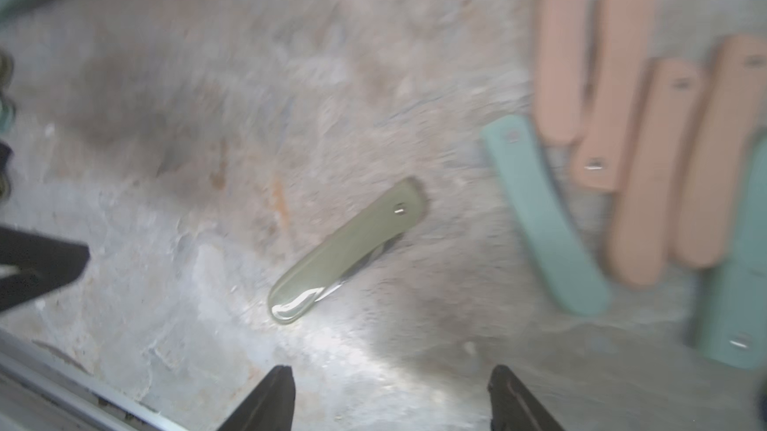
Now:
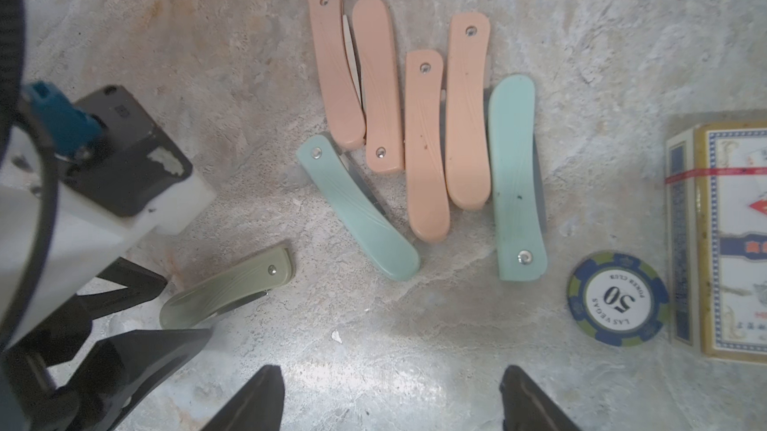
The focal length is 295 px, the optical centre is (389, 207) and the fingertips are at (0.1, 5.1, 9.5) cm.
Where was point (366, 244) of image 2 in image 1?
[552, 264]
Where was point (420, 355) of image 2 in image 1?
[566, 400]
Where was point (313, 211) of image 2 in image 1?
[478, 199]
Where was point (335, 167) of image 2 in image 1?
[527, 159]
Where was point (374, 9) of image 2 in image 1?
out of view
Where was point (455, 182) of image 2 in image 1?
[688, 233]
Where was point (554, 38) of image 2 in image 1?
out of view
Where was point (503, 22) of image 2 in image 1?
out of view
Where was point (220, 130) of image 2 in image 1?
[380, 63]
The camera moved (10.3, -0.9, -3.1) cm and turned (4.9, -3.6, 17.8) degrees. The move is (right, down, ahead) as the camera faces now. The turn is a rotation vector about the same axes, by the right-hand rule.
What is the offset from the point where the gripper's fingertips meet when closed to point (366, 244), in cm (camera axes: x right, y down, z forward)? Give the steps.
Same point in image 1: (552, 264)
Lens distortion: small
Corrected for the turn = (552, 264) rotated by (-4.9, 3.6, -17.8) degrees = (594, 234)
Shift in x = 594 − 366 = 228 px
Pixels from centre = 594 − 389 = 205 px
Depth = (focal length × move right − pixels from centre × move ahead) / shift = (295 × 10.3 − 205 × (-3.1)) / 228 = (3038.5 − (-635.5)) / 228 = 3674 / 228 = 16.1 cm
Right of the camera = (x − centre x) × depth / focal length = (366 − 389) × 16.1 / 295 = -1.3 cm
Down from the camera = (y − centre y) × depth / focal length = (244 − 207) × 16.1 / 295 = 2.0 cm
Offset = (right, down, depth) − fingertips = (-1.3, 2.0, 16.1) − (0.1, 5.1, 9.5) = (-1.4, -3.1, 6.6) cm
Would the fingertips close on that exact spot? no
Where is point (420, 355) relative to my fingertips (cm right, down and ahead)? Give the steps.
Same point in image 1: (566, 400)
Lens distortion: small
Corrected for the turn = (566, 400) rotated by (-4.9, 3.6, -17.8) degrees = (664, 373)
Shift in x = 664 − 420 = 244 px
Pixels from centre = 664 − 389 = 275 px
Depth = (focal length × move right − pixels from centre × move ahead) / shift = (295 × 10.3 − 275 × (-3.1)) / 244 = (3038.5 − (-852.5)) / 244 = 3891 / 244 = 15.9 cm
Right of the camera ≈ 1.7 cm
Down from the camera ≈ 7.4 cm
Offset = (right, down, depth) − fingertips = (1.7, 7.4, 15.9) − (0.1, 5.1, 9.5) = (1.6, 2.3, 6.4) cm
Would the fingertips close on that exact spot? no
